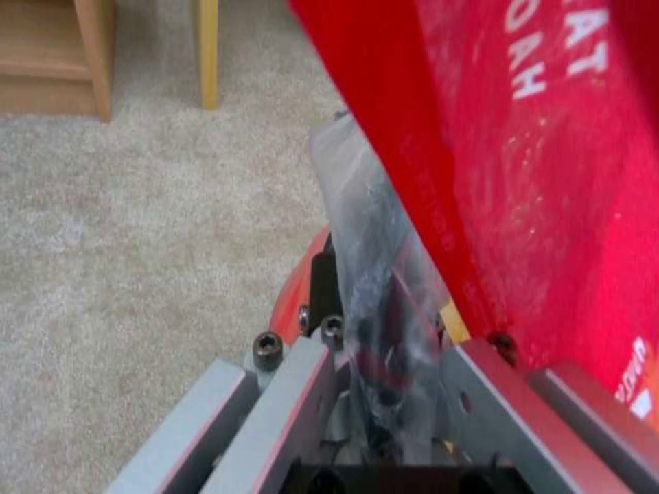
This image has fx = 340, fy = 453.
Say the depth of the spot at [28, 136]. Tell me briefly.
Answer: Maybe 49.6 centimetres.
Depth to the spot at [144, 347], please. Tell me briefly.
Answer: Looks like 39.9 centimetres.
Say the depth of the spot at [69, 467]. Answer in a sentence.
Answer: Its depth is about 32.8 centimetres.
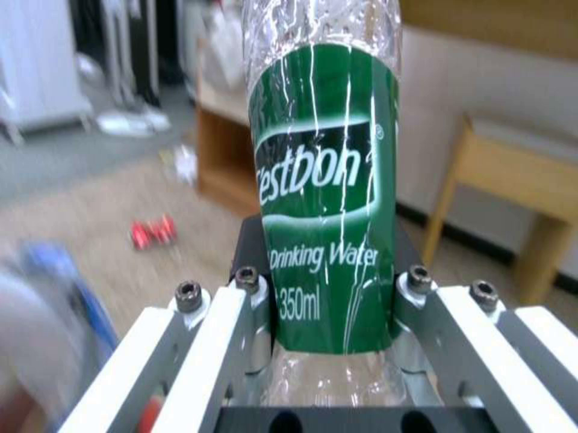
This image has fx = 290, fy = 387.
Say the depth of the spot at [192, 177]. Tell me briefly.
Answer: Maybe 125.2 centimetres.
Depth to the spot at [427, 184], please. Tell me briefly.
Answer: Looks like 123.0 centimetres.
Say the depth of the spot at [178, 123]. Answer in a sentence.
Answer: Its depth is about 178.2 centimetres.
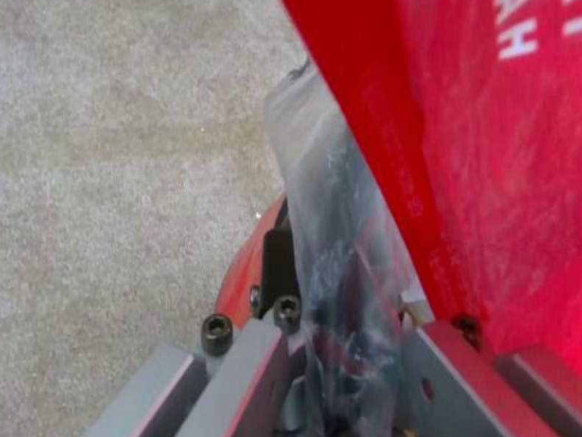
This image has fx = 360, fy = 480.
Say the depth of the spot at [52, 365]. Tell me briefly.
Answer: Maybe 32.5 centimetres.
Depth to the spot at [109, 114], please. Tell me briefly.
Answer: Looks like 47.5 centimetres.
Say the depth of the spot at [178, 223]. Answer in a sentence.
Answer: Its depth is about 44.6 centimetres.
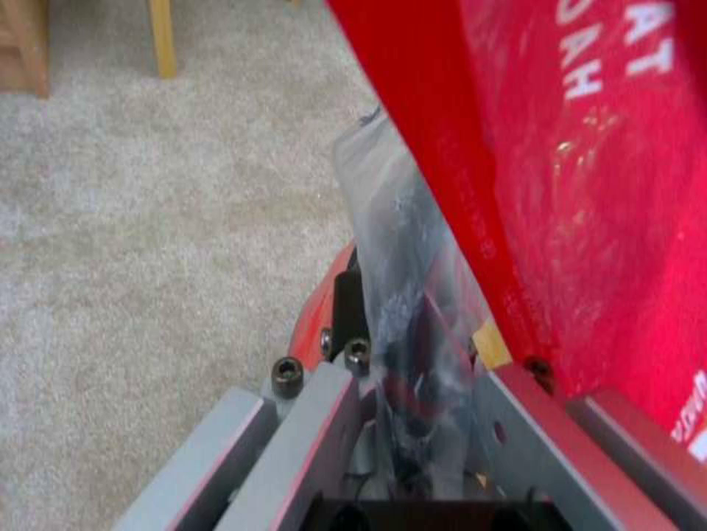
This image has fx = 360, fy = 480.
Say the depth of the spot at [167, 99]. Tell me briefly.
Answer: Maybe 57.8 centimetres.
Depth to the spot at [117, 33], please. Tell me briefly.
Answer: Looks like 62.2 centimetres.
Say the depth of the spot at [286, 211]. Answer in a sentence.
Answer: Its depth is about 53.4 centimetres.
